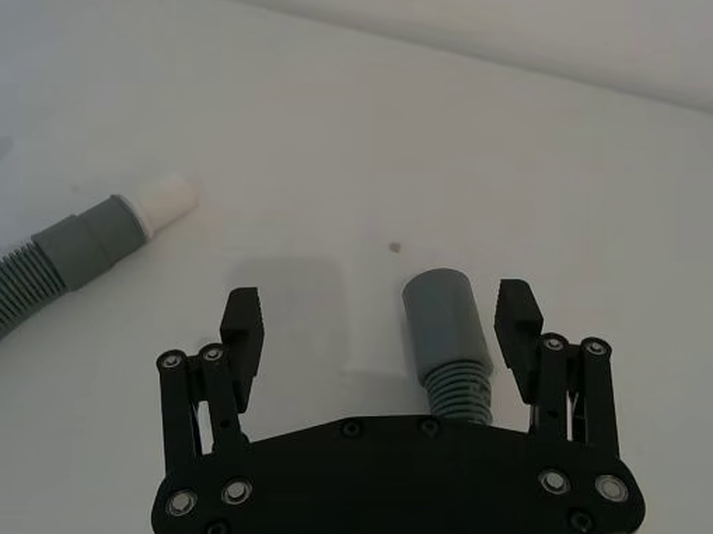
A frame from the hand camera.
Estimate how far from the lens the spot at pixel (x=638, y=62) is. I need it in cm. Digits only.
29.5

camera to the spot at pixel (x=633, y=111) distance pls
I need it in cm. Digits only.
28.1

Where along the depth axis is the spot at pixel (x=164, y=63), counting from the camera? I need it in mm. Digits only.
295

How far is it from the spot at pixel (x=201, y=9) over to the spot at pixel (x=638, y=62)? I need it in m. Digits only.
0.256

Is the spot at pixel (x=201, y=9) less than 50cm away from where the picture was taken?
Yes.

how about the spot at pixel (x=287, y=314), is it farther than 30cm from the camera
No.

